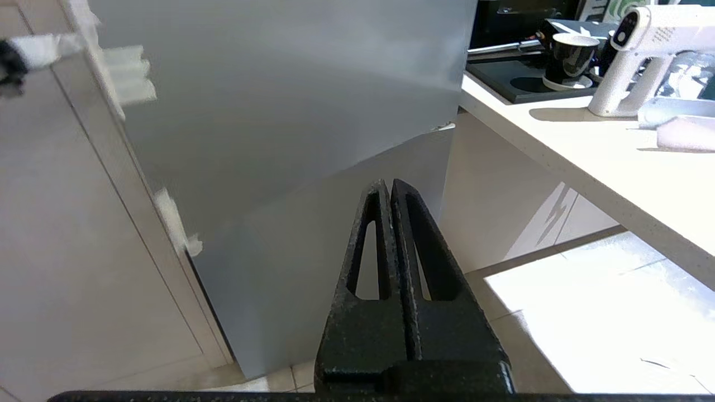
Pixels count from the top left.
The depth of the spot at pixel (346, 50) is 601 millimeters.
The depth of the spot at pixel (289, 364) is 1126 millimeters.
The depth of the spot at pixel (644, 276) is 1372 millimeters.
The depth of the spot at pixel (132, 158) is 676 millimeters.
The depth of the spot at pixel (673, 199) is 485 millimeters.
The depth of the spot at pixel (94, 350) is 938 millimeters.
